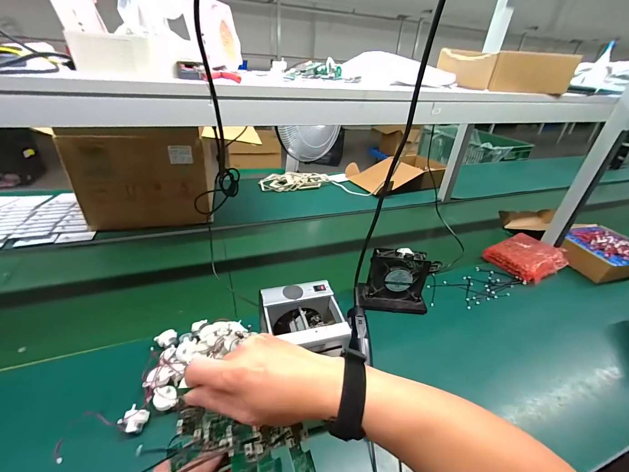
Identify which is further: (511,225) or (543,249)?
(511,225)

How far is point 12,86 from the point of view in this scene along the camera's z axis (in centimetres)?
33.0

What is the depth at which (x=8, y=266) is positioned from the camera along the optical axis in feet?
2.316

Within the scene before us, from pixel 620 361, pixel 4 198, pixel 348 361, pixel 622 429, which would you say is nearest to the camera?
pixel 348 361

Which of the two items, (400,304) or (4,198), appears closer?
(400,304)

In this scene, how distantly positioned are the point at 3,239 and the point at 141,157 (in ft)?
1.434

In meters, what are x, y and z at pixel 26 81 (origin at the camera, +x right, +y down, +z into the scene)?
(-0.333, -0.178, 0.331)

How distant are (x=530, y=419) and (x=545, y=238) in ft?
1.971

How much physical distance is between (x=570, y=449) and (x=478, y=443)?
0.394m

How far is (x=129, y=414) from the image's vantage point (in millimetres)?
424

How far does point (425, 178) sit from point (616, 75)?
623 millimetres

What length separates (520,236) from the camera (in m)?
0.868

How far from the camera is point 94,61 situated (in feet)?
1.349

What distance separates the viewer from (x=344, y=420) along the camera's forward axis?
0.251 metres

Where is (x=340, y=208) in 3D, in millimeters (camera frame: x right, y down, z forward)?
(111, -119, 1245)

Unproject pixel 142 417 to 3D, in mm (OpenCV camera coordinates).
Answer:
(-256, 269, 427)

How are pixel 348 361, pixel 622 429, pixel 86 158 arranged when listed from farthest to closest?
pixel 86 158 > pixel 622 429 > pixel 348 361

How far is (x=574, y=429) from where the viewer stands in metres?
0.479

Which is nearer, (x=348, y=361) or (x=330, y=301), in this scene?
(x=348, y=361)

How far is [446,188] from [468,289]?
1.926 feet

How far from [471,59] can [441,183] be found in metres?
0.680

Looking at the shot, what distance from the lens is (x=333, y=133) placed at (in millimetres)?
1389

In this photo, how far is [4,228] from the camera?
2.684 feet
